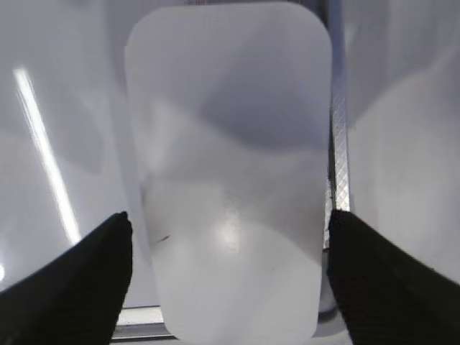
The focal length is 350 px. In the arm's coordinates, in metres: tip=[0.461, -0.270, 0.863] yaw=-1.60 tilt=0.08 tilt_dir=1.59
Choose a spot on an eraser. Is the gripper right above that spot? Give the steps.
Eraser: at (228, 173)
Going straight down, the gripper lands at: (228, 233)
Error right in the image ≈ 0.000 m
Error up in the image ≈ 0.022 m
Image right, in the arm's axes = (cos(yaw), sin(yaw)) = (cos(-1.60), sin(-1.60)) = (-0.029, -1.000)
Image up, in the arm's axes = (-sin(yaw), cos(yaw)) = (1.000, -0.029)
Move = error right × image right + error up × image up = 0.000 × (-0.029, -1.000) + 0.022 × (1.000, -0.029) = (0.022, -0.001) m
New position = tip + move = (0.461, -0.270) + (0.022, -0.001) = (0.483, -0.271) m
Distance to move = √(0.022² + (-0.001)²) = 0.022 m
Lined up (within 0.02 m)? 0.022 ≥ 0.02, so no
